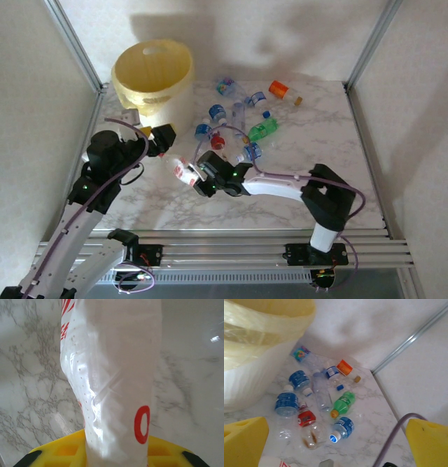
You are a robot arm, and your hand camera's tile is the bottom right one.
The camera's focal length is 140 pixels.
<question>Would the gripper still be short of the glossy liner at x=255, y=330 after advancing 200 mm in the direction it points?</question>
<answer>No.</answer>
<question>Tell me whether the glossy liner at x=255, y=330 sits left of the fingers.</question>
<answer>Yes.</answer>
